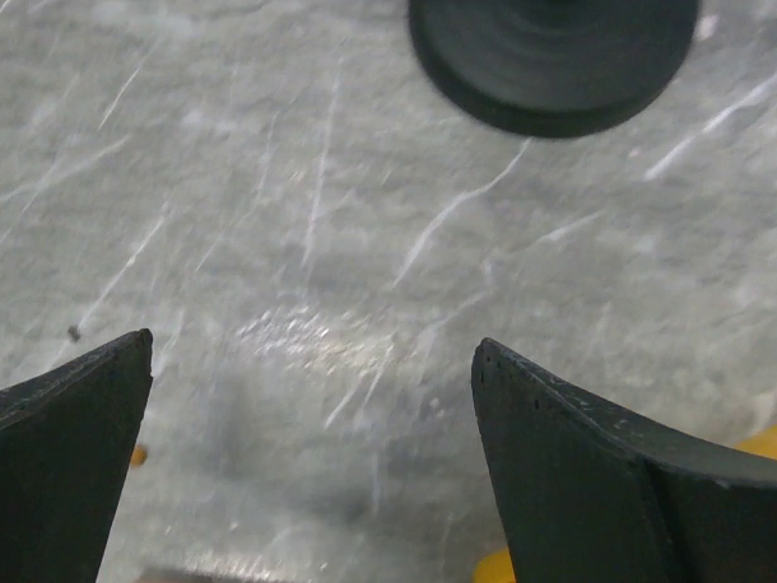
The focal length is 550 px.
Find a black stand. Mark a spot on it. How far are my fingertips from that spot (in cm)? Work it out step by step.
Where the fingertips would meet: at (309, 347), depth ≈ 14.9 cm
Black stand: at (553, 49), depth ≈ 20.3 cm
Forward = object depth − fingertip depth = 20.3 − 14.9 = 5.4 cm
Right of the fingertips ≈ 8.8 cm
Down from the fingertips ≈ -10.4 cm
Distance = √(forward² + right² + down²) = √(5.4² + 8.8² + (-10.4)²) = 14.7 cm
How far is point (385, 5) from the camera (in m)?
0.230
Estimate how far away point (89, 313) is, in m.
0.213
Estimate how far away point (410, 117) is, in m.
0.218
